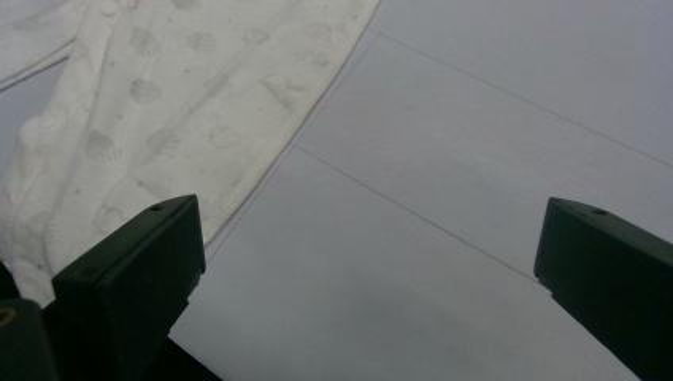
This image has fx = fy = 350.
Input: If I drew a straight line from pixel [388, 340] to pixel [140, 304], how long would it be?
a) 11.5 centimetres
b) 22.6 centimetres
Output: a
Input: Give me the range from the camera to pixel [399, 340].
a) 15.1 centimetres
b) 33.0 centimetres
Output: a
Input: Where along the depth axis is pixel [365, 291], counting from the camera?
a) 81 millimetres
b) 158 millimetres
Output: b
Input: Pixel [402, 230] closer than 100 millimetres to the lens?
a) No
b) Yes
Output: a
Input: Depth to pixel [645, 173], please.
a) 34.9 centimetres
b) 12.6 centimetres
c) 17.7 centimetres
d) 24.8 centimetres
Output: c
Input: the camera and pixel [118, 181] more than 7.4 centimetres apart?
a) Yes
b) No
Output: a
